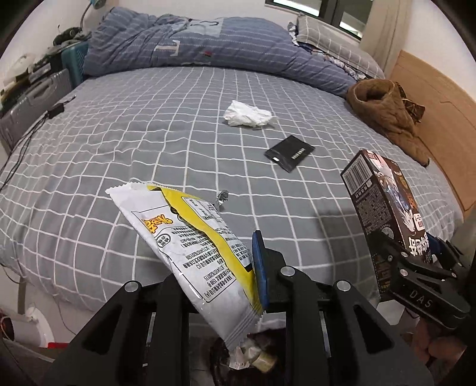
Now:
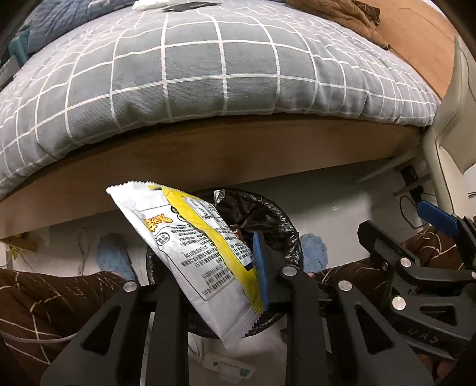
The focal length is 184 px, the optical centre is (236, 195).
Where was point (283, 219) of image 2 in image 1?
hidden
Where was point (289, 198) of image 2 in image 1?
hidden
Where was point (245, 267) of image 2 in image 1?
on the gripper
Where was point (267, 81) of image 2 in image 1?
hidden
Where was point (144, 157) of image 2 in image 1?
hidden
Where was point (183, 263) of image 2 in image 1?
on the gripper
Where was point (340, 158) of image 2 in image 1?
hidden
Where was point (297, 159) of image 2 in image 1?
hidden
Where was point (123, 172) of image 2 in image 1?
hidden
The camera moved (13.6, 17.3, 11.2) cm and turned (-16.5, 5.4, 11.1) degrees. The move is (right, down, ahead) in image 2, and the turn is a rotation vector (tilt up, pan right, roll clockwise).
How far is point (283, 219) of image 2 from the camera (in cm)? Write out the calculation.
Match in image 1: hidden, so can't triangulate
Estimated depth ≈ 33.2 cm
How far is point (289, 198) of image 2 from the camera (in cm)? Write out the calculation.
Match in image 1: hidden, so can't triangulate
Estimated depth ≈ 63.4 cm
